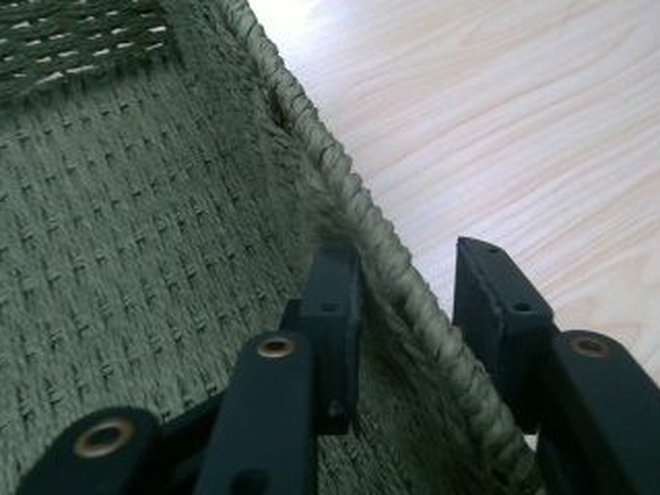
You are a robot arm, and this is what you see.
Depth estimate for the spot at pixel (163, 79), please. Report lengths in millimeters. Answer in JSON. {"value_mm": 244}
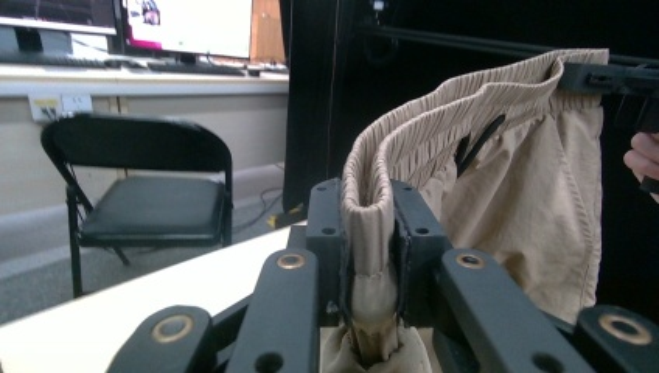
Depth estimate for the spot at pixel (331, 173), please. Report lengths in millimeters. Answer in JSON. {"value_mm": 1808}
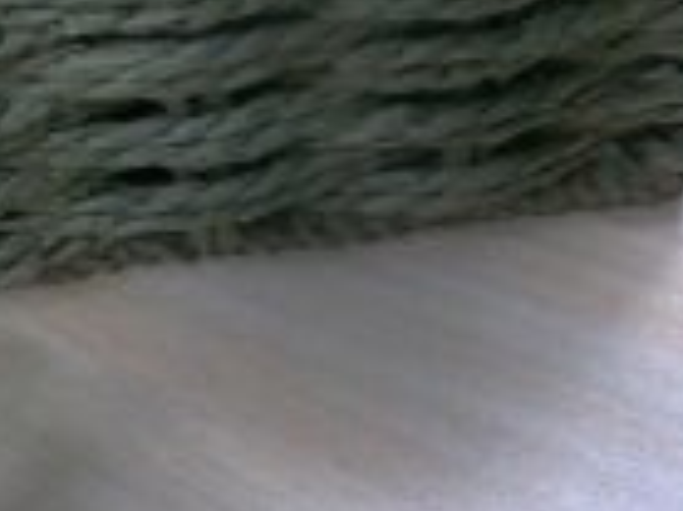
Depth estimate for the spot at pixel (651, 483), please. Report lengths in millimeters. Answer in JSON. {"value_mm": 109}
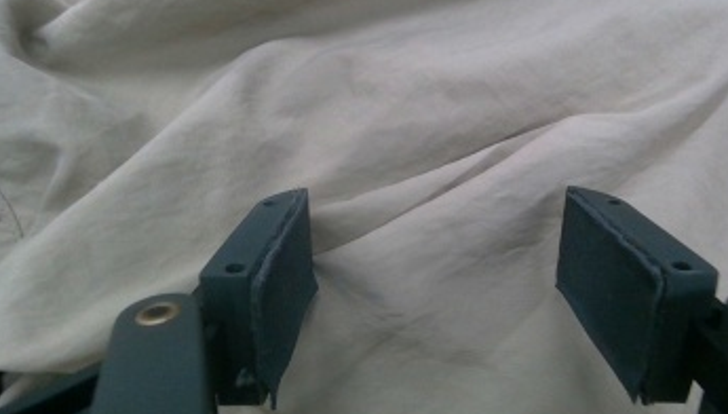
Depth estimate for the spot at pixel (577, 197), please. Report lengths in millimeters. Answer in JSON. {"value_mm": 95}
